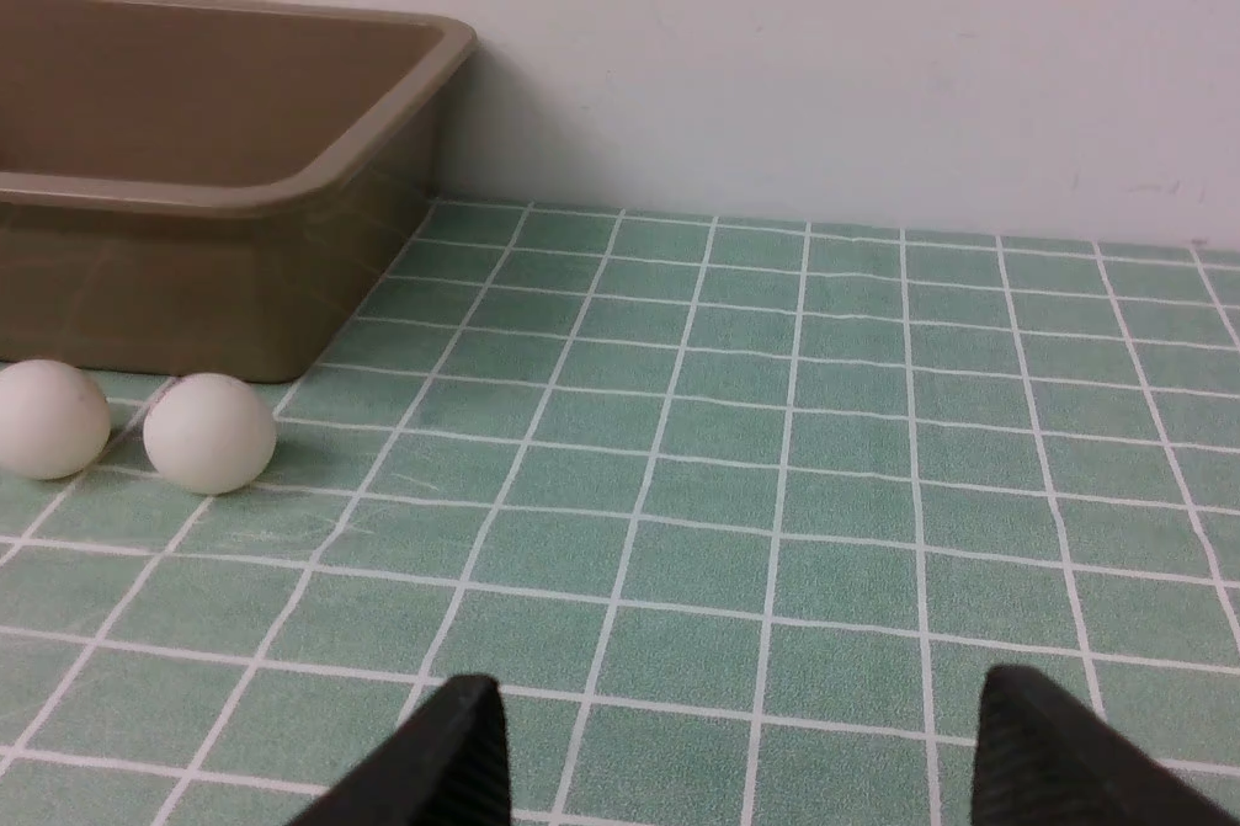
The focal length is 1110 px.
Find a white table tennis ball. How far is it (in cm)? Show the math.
Position in the image: (41, 408)
Edge pixels: (41, 360), (41, 479)
Apparent size = 479 − 360 = 119 px
Actual size ≈ 4.0 cm
Depth = focal length × actual size ÷ apparent size = 1110 × 4.0 ÷ 119 = 37.3 cm
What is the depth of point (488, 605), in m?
0.34
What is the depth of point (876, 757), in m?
0.30
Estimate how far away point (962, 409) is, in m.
0.44
